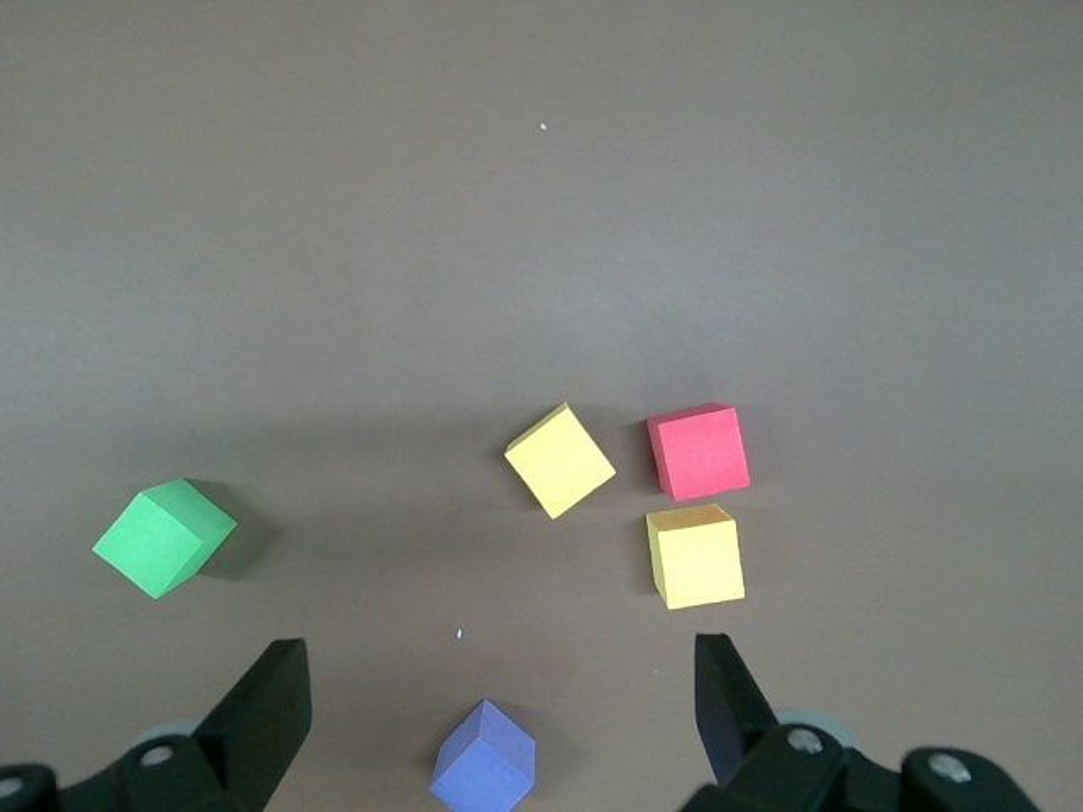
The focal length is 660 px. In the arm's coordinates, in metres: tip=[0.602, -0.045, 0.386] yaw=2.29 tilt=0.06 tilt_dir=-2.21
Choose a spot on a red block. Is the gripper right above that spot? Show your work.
Red block: pixel (698, 444)
Where the gripper would land: (533, 463)
Error right in the picture: about 0.124 m
Error up in the picture: about 0.012 m
Picture right, in the arm's axes = (cos(yaw), sin(yaw)) = (cos(2.29), sin(2.29)) = (-0.659, 0.752)
Picture up, in the arm's axes = (-sin(yaw), cos(yaw)) = (-0.752, -0.659)
Move = error right * picture right + error up * picture up = 0.124 * (-0.659, 0.752) + 0.012 * (-0.752, -0.659) = (-0.091, 0.085) m
Goal = tip + move = (0.602, -0.045) + (-0.091, 0.085) = (0.511, 0.040) m
Length of the move = sqrt((-0.091)^2 + 0.085^2) = 0.125 m
Lined up (within 0.02 m)? 0.125 >= 0.02, so no
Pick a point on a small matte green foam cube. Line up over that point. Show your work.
Small matte green foam cube: pixel (171, 528)
Where the gripper would land: (533, 463)
Error right in the picture: about -0.275 m
Error up in the picture: about -0.047 m
Picture right, in the arm's axes = (cos(yaw), sin(yaw)) = (cos(2.29), sin(2.29)) = (-0.659, 0.752)
Picture up, in the arm's axes = (-sin(yaw), cos(yaw)) = (-0.752, -0.659)
Move = error right * picture right + error up * picture up = -0.275 * (-0.659, 0.752) + (-0.047) * (-0.752, -0.659) = (0.217, -0.176) m
Goal = tip + move = (0.602, -0.045) + (0.217, -0.176) = (0.819, -0.221) m
Length of the move = sqrt(0.217^2 + (-0.176)^2) = 0.279 m
Lined up already (within 0.02 m)? 0.279 >= 0.02, so no
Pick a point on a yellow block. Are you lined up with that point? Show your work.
Yellow block: pixel (554, 455)
Where the gripper would land: (533, 463)
Error right in the picture: about 0.016 m
Error up in the picture: about 0.005 m
Picture right, in the arm's axes = (cos(yaw), sin(yaw)) = (cos(2.29), sin(2.29)) = (-0.659, 0.752)
Picture up, in the arm's axes = (-sin(yaw), cos(yaw)) = (-0.752, -0.659)
Move = error right * picture right + error up * picture up = 0.016 * (-0.659, 0.752) + 0.005 * (-0.752, -0.659) = (-0.014, 0.009) m
Goal = tip + move = (0.602, -0.045) + (-0.014, 0.009) = (0.588, -0.036) m
Length of the move = sqrt((-0.014)^2 + 0.009^2) = 0.017 m
Lined up (within 0.02 m)? 0.017 < 0.02, so yes
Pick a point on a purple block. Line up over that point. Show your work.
Purple block: pixel (483, 773)
Where the gripper would land: (533, 463)
Error right in the picture: about -0.043 m
Error up in the picture: about -0.247 m
Picture right, in the arm's axes = (cos(yaw), sin(yaw)) = (cos(2.29), sin(2.29)) = (-0.659, 0.752)
Picture up, in the arm's axes = (-sin(yaw), cos(yaw)) = (-0.752, -0.659)
Move = error right * picture right + error up * picture up = -0.043 * (-0.659, 0.752) + (-0.247) * (-0.752, -0.659) = (0.214, 0.130) m
Goal = tip + move = (0.602, -0.045) + (0.214, 0.130) = (0.816, 0.085) m
Length of the move = sqrt(0.214^2 + 0.130^2) = 0.250 m
Lined up already (within 0.02 m)? 0.250 >= 0.02, so no
